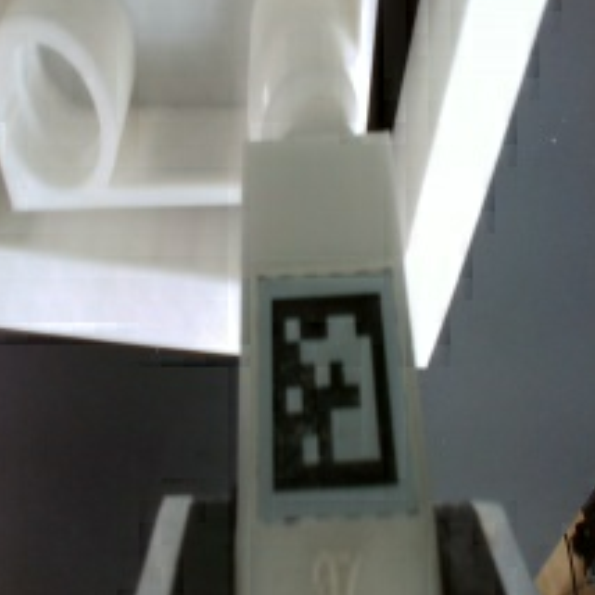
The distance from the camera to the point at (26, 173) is 11.6 cm.
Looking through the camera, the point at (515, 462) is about 23.9 cm away.
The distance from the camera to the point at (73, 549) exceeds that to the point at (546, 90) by 9.9 cm.
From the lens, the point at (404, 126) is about 14.1 cm away.
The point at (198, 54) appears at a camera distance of 13.1 cm.
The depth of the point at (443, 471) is 23.8 cm.
